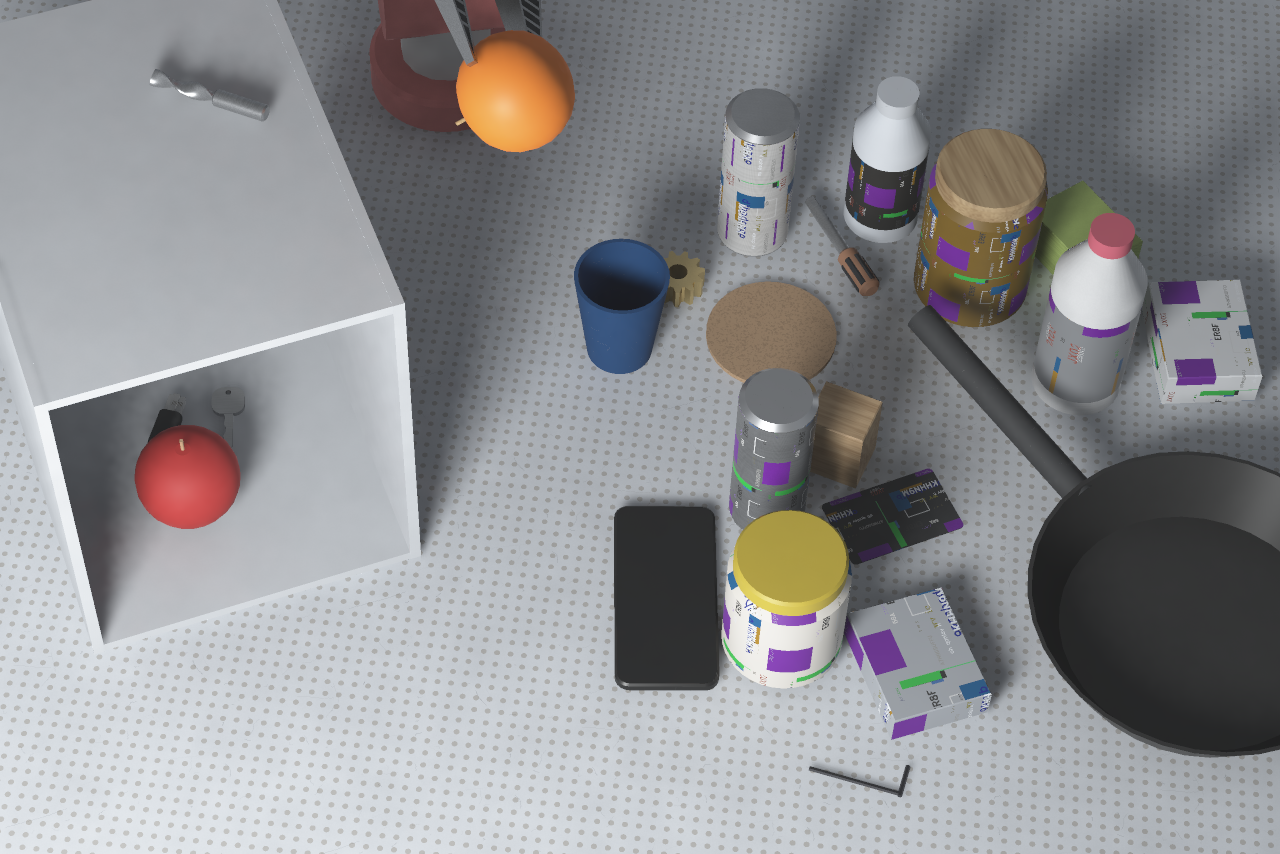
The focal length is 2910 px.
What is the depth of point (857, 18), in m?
2.31
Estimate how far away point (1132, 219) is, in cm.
219.3
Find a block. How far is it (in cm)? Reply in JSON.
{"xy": [844, 434], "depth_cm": 200.0}
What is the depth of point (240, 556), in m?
1.99
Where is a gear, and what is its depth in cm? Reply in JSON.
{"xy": [684, 279], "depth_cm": 212.7}
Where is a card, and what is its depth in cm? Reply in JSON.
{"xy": [892, 516], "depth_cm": 203.0}
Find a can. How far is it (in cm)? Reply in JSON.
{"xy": [757, 171], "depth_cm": 207.9}
